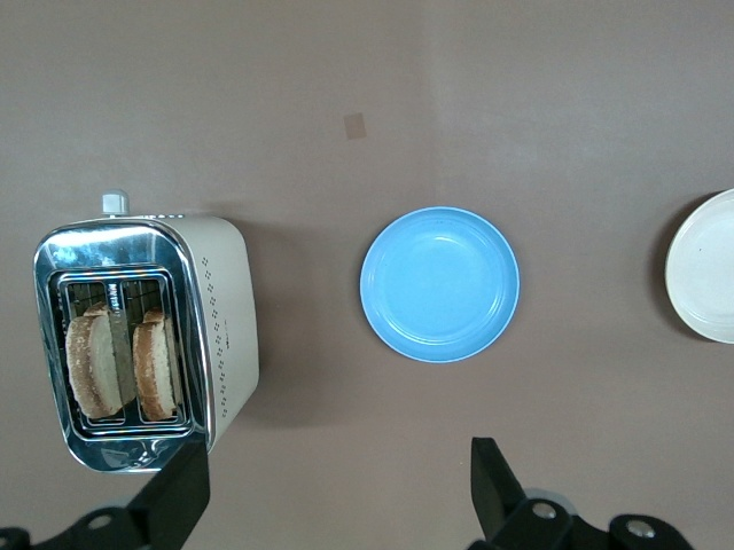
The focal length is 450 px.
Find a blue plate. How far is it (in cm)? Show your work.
Location: (439, 283)
Edge pixels: (360, 285), (518, 285)
Size in pixels = 518 - 360 = 158 px
True size ≈ 19.9 cm
Depth = focal length * true size / size in pixels = 450 * 19.9 / 158 = 56.7 cm
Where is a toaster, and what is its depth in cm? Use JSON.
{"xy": [179, 266], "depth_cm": 40.1}
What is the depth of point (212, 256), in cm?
45.5
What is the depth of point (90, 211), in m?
0.58
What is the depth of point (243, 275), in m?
0.54
